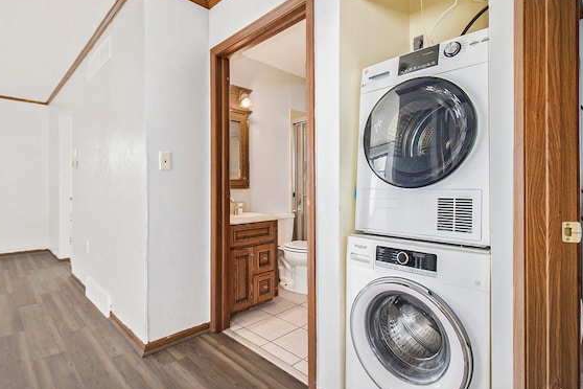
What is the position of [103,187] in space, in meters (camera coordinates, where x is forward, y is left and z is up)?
(2.63, 1.62, 0.06)

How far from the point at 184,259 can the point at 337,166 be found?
1.32m

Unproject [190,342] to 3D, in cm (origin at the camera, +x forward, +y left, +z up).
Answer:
(214, 70, -102)

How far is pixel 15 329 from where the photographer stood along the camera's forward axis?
2.24 metres

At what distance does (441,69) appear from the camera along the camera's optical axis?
1279 millimetres

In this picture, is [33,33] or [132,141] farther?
[33,33]

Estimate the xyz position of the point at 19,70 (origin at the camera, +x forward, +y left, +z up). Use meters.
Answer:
(3.51, 3.20, 1.45)

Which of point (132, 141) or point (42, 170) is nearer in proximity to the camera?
point (132, 141)

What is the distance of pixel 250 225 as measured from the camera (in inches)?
103

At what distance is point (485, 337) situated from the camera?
3.59 ft

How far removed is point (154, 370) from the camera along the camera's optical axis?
179 centimetres

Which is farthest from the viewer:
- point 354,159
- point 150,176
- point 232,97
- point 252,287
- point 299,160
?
point 299,160

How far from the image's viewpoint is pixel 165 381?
5.59 ft

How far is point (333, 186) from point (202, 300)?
141 centimetres

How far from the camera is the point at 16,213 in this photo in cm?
465

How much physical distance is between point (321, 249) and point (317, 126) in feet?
2.04

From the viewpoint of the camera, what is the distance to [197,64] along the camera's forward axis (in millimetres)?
2224

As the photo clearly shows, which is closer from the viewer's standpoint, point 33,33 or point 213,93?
point 213,93

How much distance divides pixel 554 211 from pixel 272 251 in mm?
2182

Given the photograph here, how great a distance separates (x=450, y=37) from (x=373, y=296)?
147 centimetres

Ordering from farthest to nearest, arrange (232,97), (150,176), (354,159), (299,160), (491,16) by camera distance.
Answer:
(299,160)
(232,97)
(150,176)
(354,159)
(491,16)

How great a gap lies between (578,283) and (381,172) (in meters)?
0.73

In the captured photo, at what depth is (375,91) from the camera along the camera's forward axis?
148 centimetres
